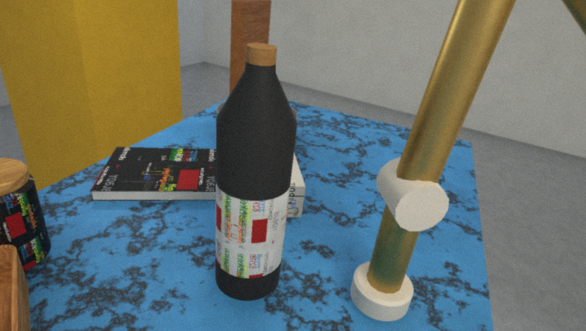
[request] Give me the depth of the spot at (x=49, y=163).
[reply] about 172.2 centimeters
[request] Is the book at (x=157, y=175) more remote from the camera than the bottle at (x=253, y=178)?
[reply] yes
[request] For the spot at (x=478, y=27) and the spot at (x=143, y=321), whose distance to the camera is larger?
[reply] the spot at (x=143, y=321)
[request] Is it the case that the spot at (x=21, y=303) lies farther from the camera than the spot at (x=30, y=41)?
[reply] no
[request] Which one is more distant from the lens: the spot at (x=149, y=275) or the spot at (x=561, y=304)?
[reply] the spot at (x=561, y=304)
